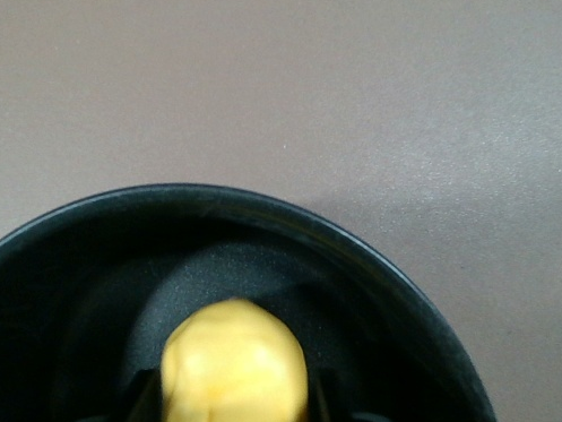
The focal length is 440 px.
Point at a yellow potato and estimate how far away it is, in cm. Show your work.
Position in the image: (235, 393)
Endpoints: (161, 399), (308, 399)
Apparent size = 308 - 161 = 147 px
Real size ≈ 4.8 cm
Distance = focal length · real size / apparent size = 440 · 4.8 / 147 = 14.4 cm
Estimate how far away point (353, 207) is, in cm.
19.5
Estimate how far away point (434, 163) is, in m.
0.20
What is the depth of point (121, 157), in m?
0.20
